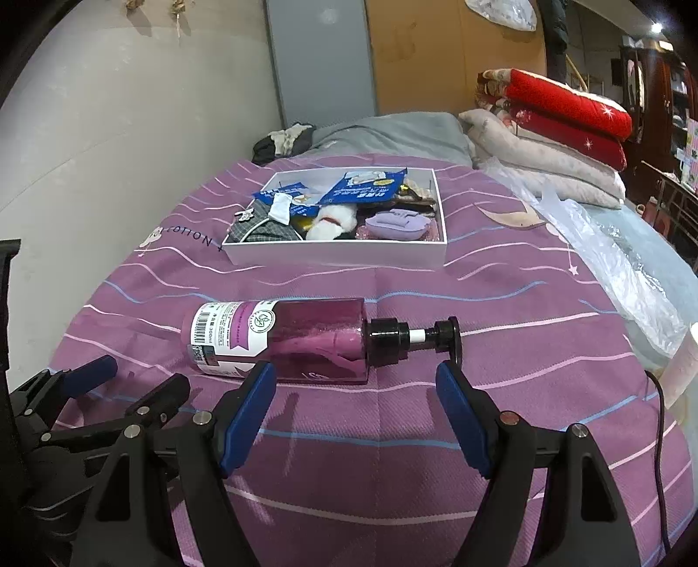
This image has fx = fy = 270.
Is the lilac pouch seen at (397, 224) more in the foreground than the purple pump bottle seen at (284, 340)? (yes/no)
No

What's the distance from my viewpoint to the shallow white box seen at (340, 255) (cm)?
28.4 centimeters

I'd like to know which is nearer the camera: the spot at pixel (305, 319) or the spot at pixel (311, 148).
The spot at pixel (305, 319)

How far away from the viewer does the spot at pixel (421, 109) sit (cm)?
90.4 centimeters

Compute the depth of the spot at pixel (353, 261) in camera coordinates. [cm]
28.6 centimeters

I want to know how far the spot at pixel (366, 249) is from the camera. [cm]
27.5 centimeters

